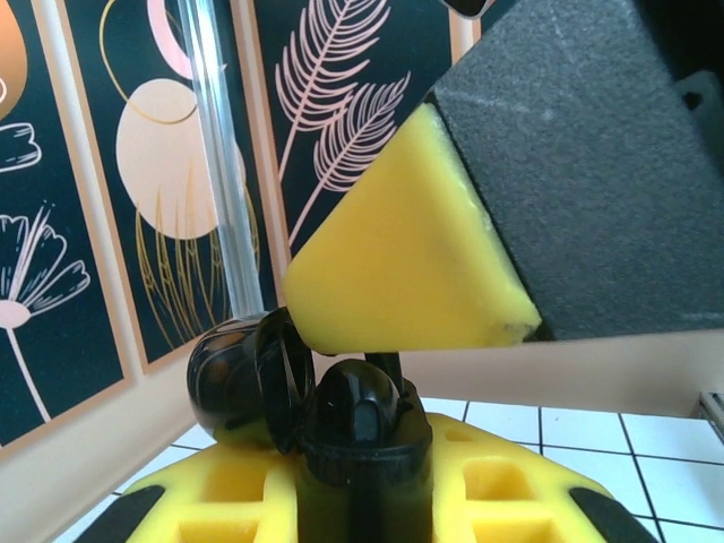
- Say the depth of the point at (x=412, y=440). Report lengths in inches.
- It's 2.4 inches away.
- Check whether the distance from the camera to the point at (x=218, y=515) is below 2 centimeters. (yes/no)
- no
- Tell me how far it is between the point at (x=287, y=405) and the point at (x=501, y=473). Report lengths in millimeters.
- Estimated: 35 millimeters.
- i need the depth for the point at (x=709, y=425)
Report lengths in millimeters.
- Approximately 552 millimeters.
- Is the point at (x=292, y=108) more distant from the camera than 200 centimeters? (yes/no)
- no
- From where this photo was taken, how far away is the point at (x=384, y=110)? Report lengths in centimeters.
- Estimated at 68.8 centimeters.
